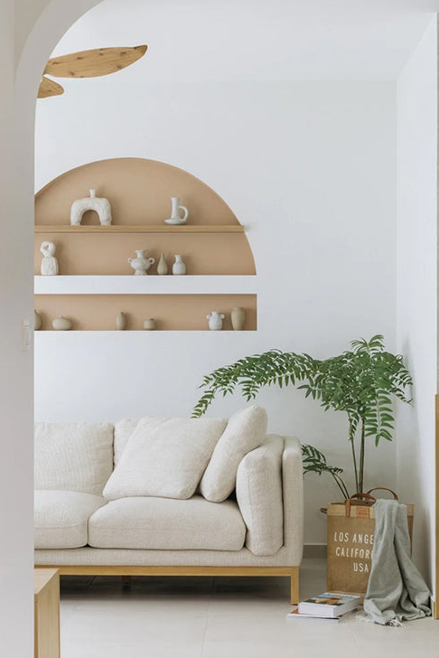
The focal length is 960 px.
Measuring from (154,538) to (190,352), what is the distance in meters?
1.44

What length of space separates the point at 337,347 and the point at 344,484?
0.82 metres

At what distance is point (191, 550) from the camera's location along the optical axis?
467cm

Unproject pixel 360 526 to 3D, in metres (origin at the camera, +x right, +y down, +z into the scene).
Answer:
(0.71, 0.99, 4.81)

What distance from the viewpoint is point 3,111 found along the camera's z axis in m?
2.68

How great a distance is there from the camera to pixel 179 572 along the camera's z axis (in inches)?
185

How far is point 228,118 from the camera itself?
5780 millimetres

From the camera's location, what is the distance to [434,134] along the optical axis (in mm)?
4514

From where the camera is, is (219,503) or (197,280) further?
(197,280)

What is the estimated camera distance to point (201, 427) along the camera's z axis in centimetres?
523

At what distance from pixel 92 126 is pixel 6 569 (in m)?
3.66

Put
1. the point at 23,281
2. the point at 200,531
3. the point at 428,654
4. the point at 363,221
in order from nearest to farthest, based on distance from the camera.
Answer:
1. the point at 23,281
2. the point at 428,654
3. the point at 200,531
4. the point at 363,221

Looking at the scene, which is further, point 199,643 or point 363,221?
point 363,221

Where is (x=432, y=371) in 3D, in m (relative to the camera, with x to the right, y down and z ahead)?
(1.01, 0.20, 4.55)

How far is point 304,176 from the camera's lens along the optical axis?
5776 mm

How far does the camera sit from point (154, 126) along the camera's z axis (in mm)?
5798

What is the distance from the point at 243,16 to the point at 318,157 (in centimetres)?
144

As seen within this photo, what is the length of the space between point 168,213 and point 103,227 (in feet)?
1.33

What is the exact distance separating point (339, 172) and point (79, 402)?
209 cm

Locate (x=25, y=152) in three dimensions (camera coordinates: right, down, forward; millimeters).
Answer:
(-584, -533, 2918)

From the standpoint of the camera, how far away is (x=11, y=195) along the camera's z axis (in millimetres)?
2762

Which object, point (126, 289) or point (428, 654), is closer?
point (428, 654)

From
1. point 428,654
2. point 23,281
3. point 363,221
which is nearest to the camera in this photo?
point 23,281
